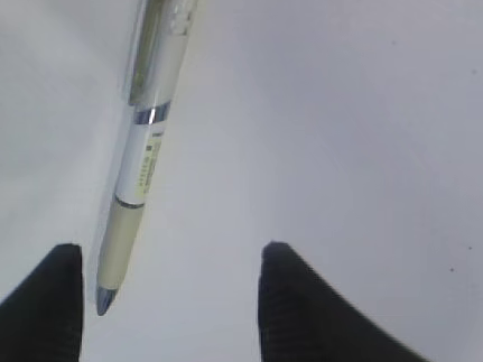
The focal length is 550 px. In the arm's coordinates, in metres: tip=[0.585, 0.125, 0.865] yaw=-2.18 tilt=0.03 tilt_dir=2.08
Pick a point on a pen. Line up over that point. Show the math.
Pen: at (173, 0)
Where the gripper would land: (173, 133)
Offset right in the picture ≈ -0.001 m
Offset up in the picture ≈ 0.049 m
Picture right, in the arm's axes = (cos(yaw), sin(yaw)) = (cos(-2.18), sin(-2.18)) = (-0.572, -0.820)
Picture up, in the arm's axes = (-sin(yaw), cos(yaw)) = (0.820, -0.572)
Move = offset right * picture right + offset up * picture up = -0.001 * (-0.572, -0.820) + 0.049 * (0.820, -0.572) = (0.041, -0.027) m
Goal = tip + move = (0.585, 0.125) + (0.041, -0.027) = (0.626, 0.098) m
Distance to move = sqrt(0.041^2 + (-0.027)^2) = 0.049 m
Already lined up (within 0.02 m)? 0.049 >= 0.02, so no
